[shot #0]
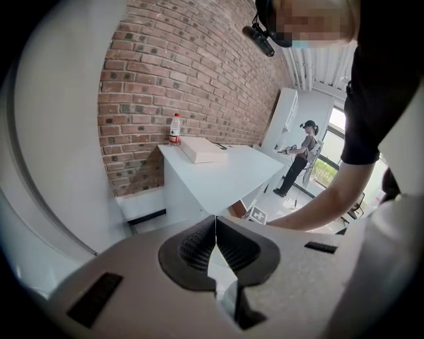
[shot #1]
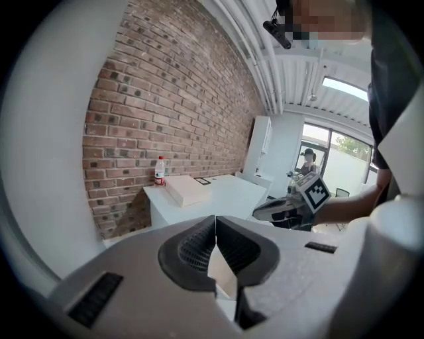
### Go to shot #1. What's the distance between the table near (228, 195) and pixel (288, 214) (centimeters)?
64.9

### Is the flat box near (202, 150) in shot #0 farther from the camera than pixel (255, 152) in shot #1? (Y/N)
N.

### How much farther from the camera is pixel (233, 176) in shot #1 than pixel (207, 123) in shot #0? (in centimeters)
64.9

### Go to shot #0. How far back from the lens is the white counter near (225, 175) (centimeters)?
52.1

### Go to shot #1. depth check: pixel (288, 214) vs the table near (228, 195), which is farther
table near (228, 195)

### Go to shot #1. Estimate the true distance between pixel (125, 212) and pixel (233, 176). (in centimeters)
133.9

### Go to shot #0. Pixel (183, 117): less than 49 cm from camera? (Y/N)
N.

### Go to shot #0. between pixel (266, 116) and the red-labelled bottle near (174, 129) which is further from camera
pixel (266, 116)

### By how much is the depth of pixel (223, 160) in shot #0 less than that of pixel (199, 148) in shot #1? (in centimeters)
29.4

